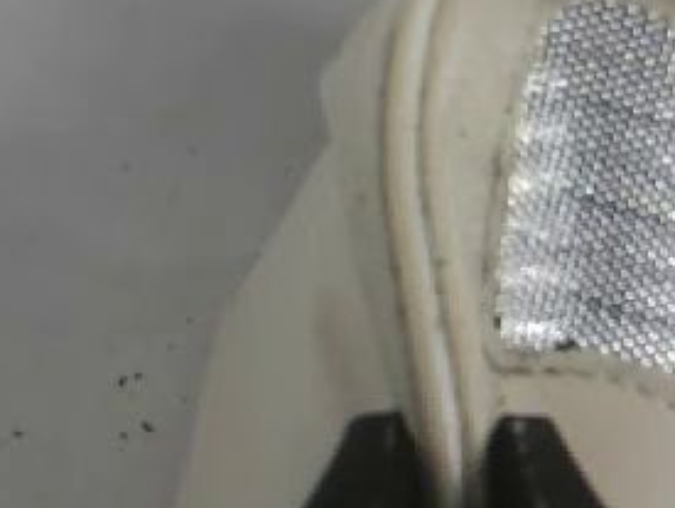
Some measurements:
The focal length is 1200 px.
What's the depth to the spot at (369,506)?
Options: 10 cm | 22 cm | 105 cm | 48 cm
10 cm
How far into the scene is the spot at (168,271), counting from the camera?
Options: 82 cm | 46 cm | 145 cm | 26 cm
26 cm
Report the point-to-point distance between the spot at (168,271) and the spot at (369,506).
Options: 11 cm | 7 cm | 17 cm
17 cm
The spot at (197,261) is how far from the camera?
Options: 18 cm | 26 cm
26 cm
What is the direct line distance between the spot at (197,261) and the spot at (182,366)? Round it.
2 cm.
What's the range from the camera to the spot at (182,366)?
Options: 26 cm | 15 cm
26 cm
